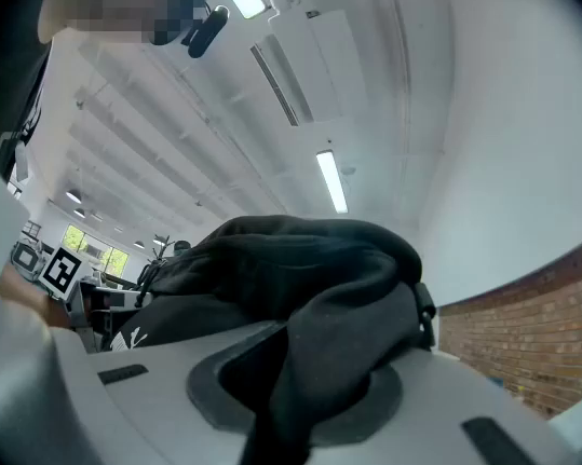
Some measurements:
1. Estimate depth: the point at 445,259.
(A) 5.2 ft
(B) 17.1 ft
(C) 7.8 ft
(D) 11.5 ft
(A) 5.2 ft
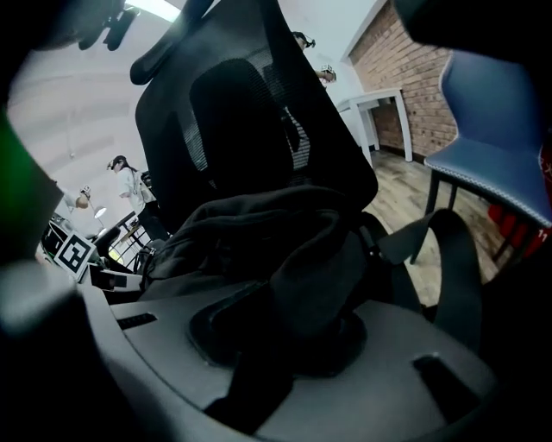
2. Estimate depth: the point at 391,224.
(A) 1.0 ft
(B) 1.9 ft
(B) 1.9 ft
